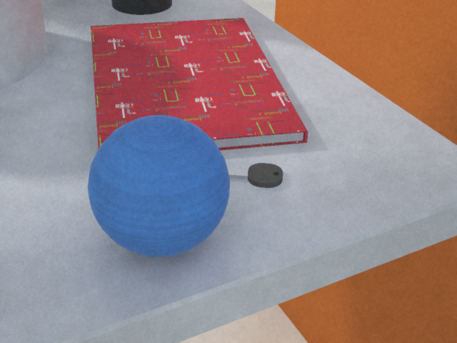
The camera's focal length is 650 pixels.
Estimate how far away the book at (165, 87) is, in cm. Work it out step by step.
Physical size ≈ 13.8 cm
Opposite edges: (95, 91), (278, 81)
Apparent size = sqrt((278 - 95)^2 + (91 - 81)^2) = 183 px
Distance = focal length * physical size / apparent size = 650 * 13.8 / 183 = 49.0 cm
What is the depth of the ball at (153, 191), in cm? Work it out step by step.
Physical size ≈ 7.0 cm
Opposite edges: (109, 236), (209, 136)
Apparent size = sqrt((209 - 109)^2 + (236 - 136)^2) = 141 px
Distance = focal length * physical size / apparent size = 650 * 7.0 / 141 = 32.3 cm
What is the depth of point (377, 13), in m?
0.969
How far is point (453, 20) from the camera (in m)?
0.841
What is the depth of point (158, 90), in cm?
48.3
